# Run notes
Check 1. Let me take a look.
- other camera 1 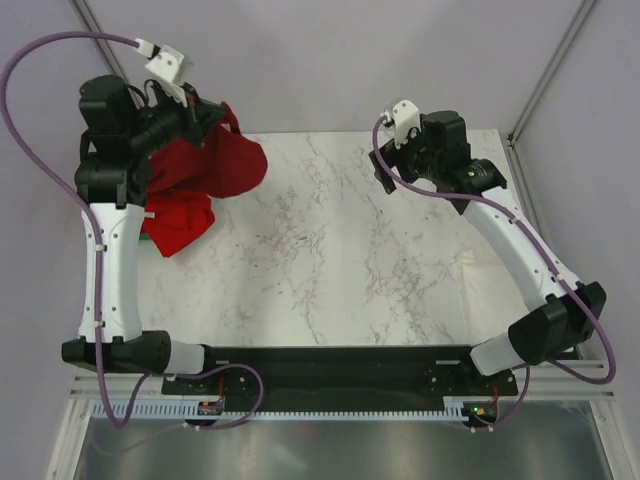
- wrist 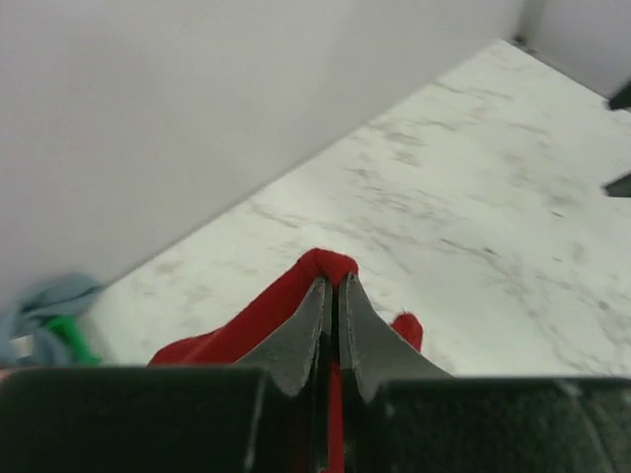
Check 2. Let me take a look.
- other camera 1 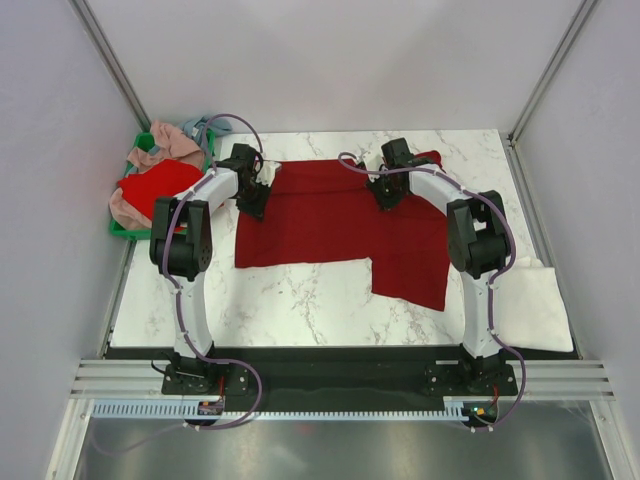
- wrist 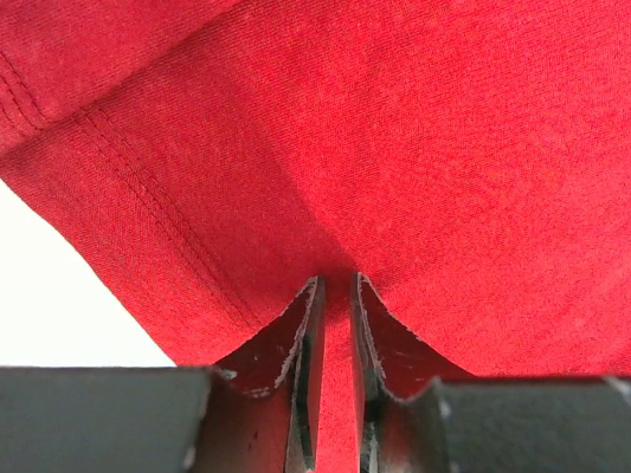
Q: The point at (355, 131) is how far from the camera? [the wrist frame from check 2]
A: The point at (355, 131) lies at roughly 12.8 centimetres from the camera.
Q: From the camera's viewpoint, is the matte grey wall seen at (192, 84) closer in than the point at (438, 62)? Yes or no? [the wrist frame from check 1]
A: yes
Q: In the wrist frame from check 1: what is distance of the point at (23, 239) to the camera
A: The camera sees the point at (23, 239) at a depth of 55.6 centimetres.
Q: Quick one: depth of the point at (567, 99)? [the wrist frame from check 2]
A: The distance between the camera and the point at (567, 99) comes out to 12.5 centimetres.
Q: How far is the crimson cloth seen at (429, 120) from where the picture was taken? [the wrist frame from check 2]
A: The camera sees the crimson cloth seen at (429, 120) at a depth of 12.7 centimetres.
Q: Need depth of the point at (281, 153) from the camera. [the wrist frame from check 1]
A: The point at (281, 153) sits 73.9 centimetres from the camera.
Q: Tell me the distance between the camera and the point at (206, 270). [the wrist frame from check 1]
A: The point at (206, 270) lies at roughly 69.5 centimetres from the camera.
